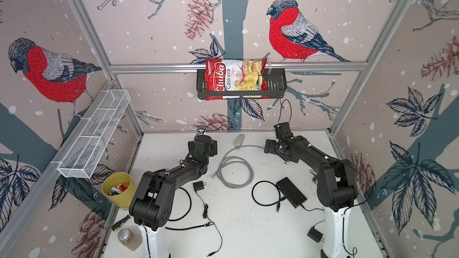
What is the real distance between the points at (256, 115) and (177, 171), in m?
0.728
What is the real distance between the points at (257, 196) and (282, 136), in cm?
31.8
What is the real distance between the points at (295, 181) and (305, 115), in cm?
43.7
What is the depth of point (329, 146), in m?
1.173
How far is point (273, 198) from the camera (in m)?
0.954
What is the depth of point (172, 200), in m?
0.551
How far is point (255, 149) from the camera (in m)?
1.148
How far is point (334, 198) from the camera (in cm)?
57.1
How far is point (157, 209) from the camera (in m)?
0.511
